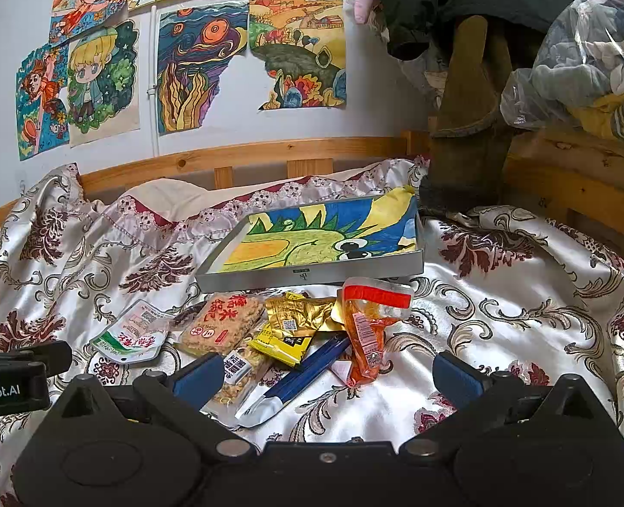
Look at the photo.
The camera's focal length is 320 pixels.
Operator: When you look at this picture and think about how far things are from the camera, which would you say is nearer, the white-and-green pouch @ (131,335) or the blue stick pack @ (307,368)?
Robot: the blue stick pack
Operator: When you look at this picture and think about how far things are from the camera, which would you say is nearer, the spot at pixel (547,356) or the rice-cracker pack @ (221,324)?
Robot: the spot at pixel (547,356)
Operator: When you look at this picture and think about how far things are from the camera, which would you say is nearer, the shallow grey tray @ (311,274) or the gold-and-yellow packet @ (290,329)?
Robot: the gold-and-yellow packet
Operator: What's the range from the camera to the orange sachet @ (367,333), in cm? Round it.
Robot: 30cm
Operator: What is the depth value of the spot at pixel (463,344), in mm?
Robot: 325mm
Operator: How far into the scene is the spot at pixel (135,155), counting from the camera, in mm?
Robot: 796mm
